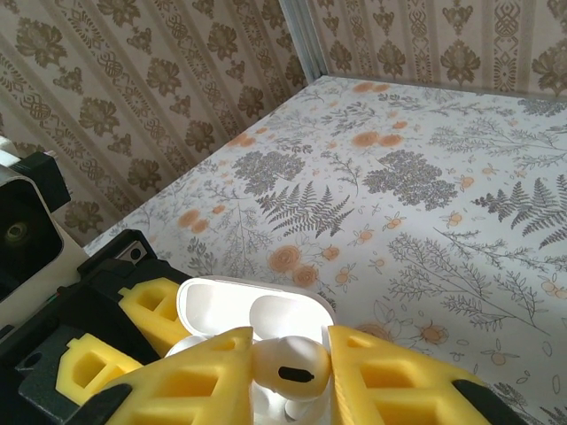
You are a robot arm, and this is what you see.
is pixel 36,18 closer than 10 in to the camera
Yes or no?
No.
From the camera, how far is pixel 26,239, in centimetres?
12.3
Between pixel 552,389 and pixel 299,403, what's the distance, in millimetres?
233
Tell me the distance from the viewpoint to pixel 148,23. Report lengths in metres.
0.617
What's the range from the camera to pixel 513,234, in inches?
12.8
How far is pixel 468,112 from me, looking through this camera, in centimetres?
48.4
